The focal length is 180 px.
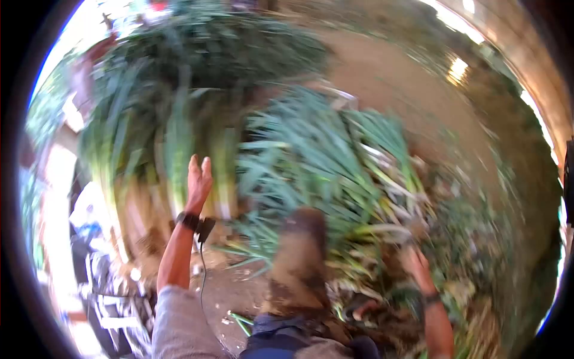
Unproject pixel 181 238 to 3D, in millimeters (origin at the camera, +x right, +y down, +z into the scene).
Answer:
(-263, 125, 333)

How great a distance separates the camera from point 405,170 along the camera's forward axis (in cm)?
83.9

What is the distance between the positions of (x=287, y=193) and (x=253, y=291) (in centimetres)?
51.0

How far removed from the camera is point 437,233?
891mm

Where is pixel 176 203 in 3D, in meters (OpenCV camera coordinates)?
(-0.496, 0.085, 0.615)

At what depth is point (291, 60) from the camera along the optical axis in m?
1.171

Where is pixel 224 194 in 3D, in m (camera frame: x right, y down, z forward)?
(-0.352, 0.058, 0.813)

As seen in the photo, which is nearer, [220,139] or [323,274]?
[323,274]

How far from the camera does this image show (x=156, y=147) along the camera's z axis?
0.594 m

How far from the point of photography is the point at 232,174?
0.849m

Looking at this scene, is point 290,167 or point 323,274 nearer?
point 323,274

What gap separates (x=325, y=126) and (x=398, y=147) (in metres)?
0.399

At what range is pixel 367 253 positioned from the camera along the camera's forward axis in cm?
82.2

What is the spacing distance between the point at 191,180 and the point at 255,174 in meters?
0.442

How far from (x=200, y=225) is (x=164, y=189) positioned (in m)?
0.352

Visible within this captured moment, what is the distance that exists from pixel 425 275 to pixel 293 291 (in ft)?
1.193

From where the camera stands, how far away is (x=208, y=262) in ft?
2.308

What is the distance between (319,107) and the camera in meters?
0.960

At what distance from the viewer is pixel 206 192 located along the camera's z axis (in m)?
0.428

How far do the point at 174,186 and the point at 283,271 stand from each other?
1.759 ft
